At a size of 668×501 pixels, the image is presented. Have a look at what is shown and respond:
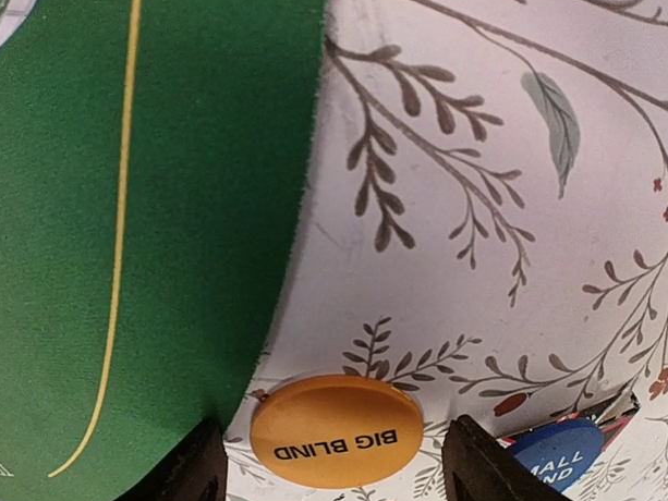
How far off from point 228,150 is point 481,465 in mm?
83

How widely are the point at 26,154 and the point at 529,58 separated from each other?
108 mm

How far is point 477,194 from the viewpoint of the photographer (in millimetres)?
71

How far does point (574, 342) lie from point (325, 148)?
0.279ft

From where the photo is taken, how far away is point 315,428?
0.292 ft

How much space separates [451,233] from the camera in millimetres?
74

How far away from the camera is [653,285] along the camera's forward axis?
82 mm

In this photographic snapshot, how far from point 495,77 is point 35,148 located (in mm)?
97

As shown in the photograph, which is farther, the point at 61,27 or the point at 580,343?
the point at 580,343

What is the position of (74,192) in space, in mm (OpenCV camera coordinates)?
(-55, -12, 65)

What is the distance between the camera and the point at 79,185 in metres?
0.065

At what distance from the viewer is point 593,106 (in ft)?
0.209

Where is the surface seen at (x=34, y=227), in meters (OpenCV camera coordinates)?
(-0.070, -0.005, 0.067)

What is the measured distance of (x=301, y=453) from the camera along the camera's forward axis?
93mm

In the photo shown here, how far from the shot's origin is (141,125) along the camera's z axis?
61 mm

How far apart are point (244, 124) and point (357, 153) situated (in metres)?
0.021

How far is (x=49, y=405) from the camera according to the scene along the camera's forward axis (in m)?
0.089

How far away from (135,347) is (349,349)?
5.2 centimetres

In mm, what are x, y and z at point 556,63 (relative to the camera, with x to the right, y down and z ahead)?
(46, -38, 60)

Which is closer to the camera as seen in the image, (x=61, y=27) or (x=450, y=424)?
(x=61, y=27)

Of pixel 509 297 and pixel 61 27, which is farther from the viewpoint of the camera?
pixel 509 297
